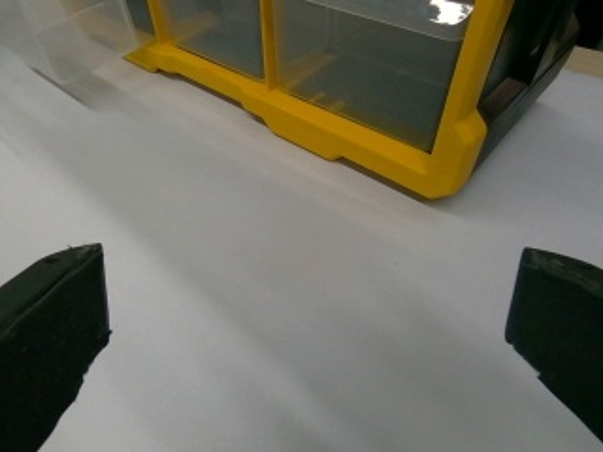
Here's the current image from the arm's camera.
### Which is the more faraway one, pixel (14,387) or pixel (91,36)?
pixel (91,36)

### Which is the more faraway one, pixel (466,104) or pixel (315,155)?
pixel (315,155)

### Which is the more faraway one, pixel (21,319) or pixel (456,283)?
pixel (456,283)

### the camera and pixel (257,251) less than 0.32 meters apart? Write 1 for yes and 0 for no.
1

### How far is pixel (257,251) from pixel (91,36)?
about 0.212 meters

